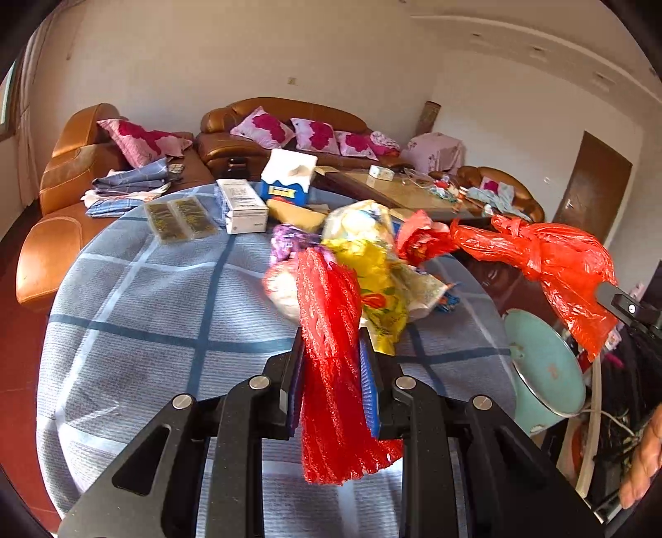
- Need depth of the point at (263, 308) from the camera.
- Approximately 232 mm.
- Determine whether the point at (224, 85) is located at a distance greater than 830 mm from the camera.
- Yes.
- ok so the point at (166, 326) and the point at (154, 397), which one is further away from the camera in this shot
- I'd go with the point at (166, 326).
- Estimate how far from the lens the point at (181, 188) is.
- The depth is 935 mm.
